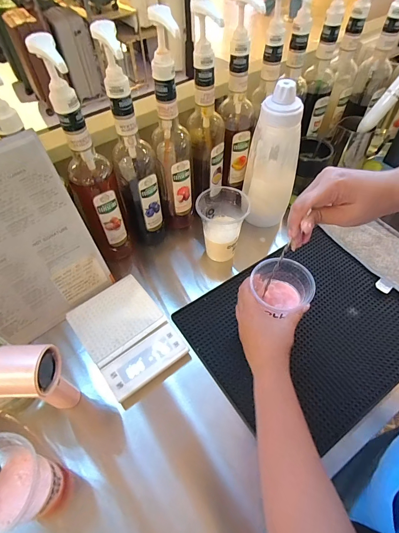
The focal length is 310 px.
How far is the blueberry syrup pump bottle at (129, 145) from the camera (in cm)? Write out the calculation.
Opposite edges: (105, 19), (151, 244)
Actual size ≈ 38.0 cm
Size in the image = √((151 - 105)² + (244 - 19)²) = 230 px
Depth = focal length · actual size / size in the image = 310 · 38.0 / 230 = 51.2 cm
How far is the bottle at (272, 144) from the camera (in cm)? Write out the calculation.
Opposite edges: (287, 78), (259, 227)
Actual size ≈ 28.9 cm
Size in the image = √((287 - 259)² + (227 - 78)²) = 152 px
Depth = focal length · actual size / size in the image = 310 · 28.9 / 152 = 58.9 cm
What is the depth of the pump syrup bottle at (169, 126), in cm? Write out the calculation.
Opposite edges: (159, 4), (179, 228)
Actual size ≈ 39.0 cm
Size in the image = √((179 - 159)² + (228 - 4)²) = 225 px
Depth = focal length · actual size / size in the image = 310 · 39.0 / 225 = 53.7 cm
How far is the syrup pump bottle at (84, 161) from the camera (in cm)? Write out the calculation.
Opposite edges: (43, 32), (119, 260)
Actual size ≈ 38.0 cm
Size in the image = √((119 - 43)² + (260 - 32)²) = 240 px
Depth = focal length · actual size / size in the image = 310 · 38.0 / 240 = 49.1 cm
